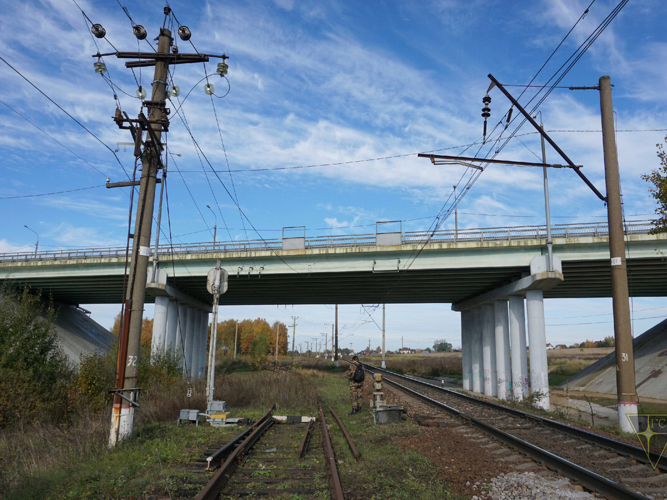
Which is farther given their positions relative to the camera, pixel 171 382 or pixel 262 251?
pixel 262 251

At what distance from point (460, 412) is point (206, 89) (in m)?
12.8

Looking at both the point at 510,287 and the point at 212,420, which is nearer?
the point at 212,420

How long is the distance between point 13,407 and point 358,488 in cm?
1251

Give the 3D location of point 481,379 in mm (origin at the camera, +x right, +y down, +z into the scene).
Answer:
(10540, 9230, 33926)

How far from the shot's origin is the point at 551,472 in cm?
810

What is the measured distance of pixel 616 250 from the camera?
14.4 metres

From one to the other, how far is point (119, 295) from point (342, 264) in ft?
91.0

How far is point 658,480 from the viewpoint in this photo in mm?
7491

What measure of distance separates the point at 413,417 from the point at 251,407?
6.56 meters

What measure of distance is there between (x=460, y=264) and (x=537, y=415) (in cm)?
1413

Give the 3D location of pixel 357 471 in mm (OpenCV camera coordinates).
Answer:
(422, 3927, 8472)

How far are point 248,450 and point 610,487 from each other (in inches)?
262

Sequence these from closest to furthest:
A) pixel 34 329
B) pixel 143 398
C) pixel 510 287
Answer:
pixel 143 398 → pixel 34 329 → pixel 510 287

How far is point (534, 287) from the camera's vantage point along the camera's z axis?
85.6ft

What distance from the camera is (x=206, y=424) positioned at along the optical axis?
1372 centimetres

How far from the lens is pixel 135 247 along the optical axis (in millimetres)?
11783

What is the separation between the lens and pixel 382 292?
126 feet

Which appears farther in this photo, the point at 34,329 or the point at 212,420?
the point at 34,329

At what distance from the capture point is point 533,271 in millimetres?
25893

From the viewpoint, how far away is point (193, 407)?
52.6 ft

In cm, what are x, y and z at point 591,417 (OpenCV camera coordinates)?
(1098, 716, 2028)

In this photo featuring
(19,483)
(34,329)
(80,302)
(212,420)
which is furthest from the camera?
(80,302)
